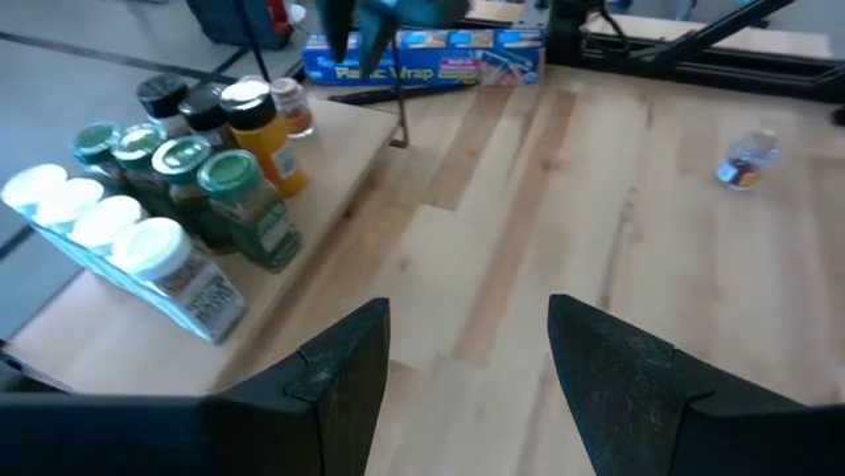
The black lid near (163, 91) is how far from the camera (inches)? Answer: 15.3
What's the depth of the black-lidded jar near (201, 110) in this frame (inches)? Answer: 14.8
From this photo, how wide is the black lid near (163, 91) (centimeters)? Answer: 4.3
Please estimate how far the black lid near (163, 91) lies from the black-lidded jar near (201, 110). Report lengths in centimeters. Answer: 5.0
